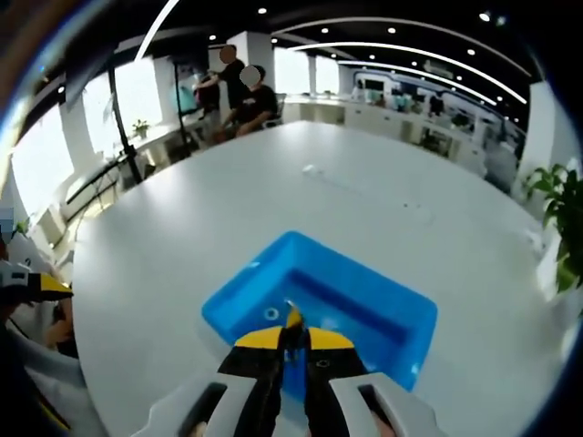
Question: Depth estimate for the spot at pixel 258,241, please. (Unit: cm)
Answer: Roughly 26.7 centimeters.

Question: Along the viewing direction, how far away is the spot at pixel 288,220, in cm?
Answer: About 29.9 centimeters from the camera.

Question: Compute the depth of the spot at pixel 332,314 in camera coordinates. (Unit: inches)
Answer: It's 7.2 inches away.

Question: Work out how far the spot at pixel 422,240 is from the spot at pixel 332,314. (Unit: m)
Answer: Around 0.194 meters.

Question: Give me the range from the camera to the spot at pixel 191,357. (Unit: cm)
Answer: Roughly 14.5 centimeters from the viewpoint.

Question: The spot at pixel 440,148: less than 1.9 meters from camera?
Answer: No.

